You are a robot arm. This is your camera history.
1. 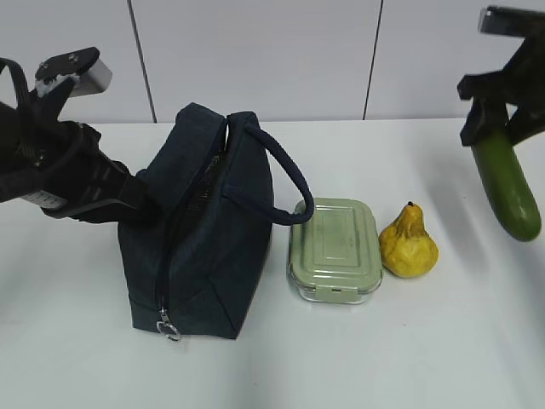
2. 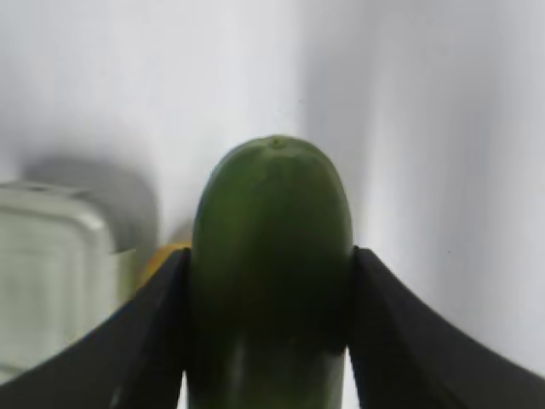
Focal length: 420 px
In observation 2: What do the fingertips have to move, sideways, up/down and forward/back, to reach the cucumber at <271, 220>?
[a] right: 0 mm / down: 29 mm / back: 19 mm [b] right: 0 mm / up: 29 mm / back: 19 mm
[b] right: 0 mm / up: 29 mm / back: 19 mm
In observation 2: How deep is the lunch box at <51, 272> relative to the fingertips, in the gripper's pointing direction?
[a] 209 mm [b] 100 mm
[b] 100 mm
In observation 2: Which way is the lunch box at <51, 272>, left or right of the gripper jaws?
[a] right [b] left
[b] left
